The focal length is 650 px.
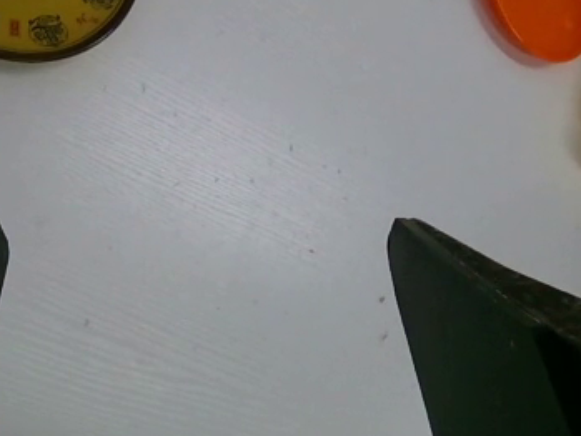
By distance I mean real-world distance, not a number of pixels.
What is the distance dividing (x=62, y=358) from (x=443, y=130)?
0.340 meters

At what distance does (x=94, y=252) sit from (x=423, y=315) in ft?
0.908

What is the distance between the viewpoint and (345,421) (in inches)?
18.41

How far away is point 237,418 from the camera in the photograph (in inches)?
16.58

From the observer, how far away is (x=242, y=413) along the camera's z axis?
0.423 meters

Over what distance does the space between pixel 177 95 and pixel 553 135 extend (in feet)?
1.221

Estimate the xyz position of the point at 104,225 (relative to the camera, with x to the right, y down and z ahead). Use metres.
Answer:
(-0.110, 0.005, 0.378)

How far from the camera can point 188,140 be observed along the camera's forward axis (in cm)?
41.1

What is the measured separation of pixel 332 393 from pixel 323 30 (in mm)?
258

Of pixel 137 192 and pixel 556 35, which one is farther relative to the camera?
pixel 556 35

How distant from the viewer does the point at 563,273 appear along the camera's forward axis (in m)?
0.605

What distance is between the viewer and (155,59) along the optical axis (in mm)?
401

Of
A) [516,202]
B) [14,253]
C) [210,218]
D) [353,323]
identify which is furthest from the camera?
[516,202]

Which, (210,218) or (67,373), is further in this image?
(210,218)

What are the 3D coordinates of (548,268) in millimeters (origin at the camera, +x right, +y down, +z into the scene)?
(221, 43, 595)

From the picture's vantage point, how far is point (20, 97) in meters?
0.353

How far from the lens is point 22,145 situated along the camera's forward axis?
1.157ft

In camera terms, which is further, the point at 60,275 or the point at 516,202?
the point at 516,202

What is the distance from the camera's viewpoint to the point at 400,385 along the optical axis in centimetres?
49.6

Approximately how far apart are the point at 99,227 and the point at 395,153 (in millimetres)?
239

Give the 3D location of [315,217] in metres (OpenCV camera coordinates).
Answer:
(0.016, -0.001, 0.462)

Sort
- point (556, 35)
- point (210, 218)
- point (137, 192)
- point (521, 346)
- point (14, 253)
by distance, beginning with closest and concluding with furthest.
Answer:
point (521, 346), point (14, 253), point (137, 192), point (210, 218), point (556, 35)

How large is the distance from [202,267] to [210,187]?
2.02 inches
